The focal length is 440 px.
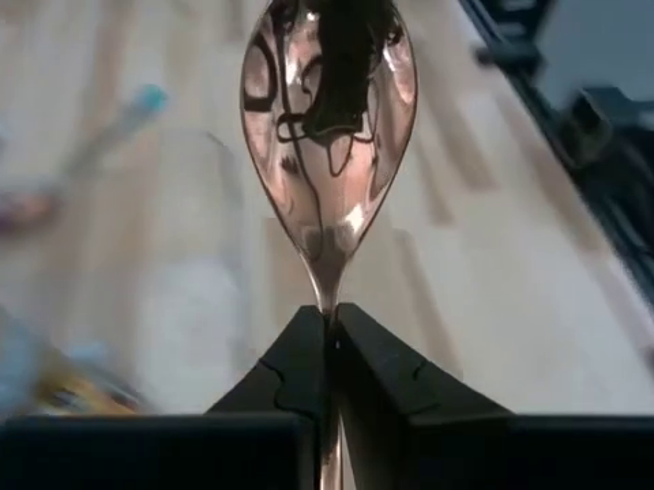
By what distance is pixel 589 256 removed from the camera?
32.3 cm

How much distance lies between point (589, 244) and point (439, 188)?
112 millimetres

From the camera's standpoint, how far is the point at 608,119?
32.0cm

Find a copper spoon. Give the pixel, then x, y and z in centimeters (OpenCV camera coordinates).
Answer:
(329, 129), at (0.0, -2.7, 10.6)

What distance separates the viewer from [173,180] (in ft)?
1.173

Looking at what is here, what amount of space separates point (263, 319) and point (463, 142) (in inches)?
9.06

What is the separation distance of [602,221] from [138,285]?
339 millimetres

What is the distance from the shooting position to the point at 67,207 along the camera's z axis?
340mm

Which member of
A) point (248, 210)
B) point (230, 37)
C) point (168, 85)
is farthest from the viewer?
point (230, 37)

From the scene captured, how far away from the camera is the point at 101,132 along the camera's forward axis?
0.390 meters

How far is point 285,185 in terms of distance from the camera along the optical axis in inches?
4.20

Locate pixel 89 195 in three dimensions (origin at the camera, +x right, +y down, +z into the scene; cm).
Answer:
(-19.6, -4.1, 34.8)

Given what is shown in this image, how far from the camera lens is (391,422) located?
6.2cm

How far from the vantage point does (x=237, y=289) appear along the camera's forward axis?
302 mm

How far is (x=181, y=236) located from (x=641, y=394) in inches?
12.31

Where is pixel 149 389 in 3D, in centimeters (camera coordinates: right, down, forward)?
(-10.9, 8.9, 26.1)

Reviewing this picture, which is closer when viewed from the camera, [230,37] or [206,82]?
[206,82]

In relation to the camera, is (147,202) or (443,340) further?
(147,202)
